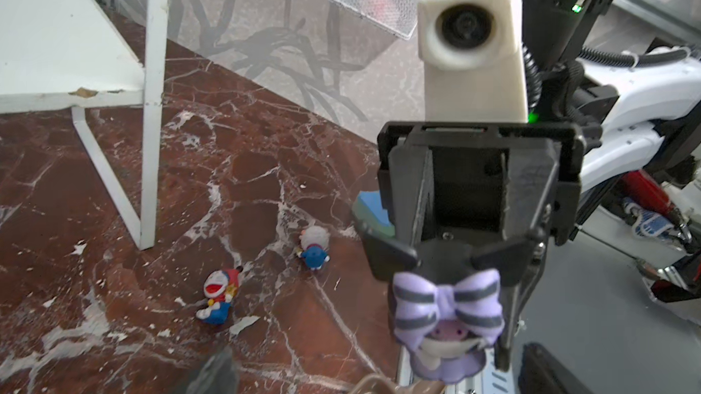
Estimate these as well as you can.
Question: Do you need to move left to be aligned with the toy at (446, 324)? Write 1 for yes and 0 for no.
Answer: 0

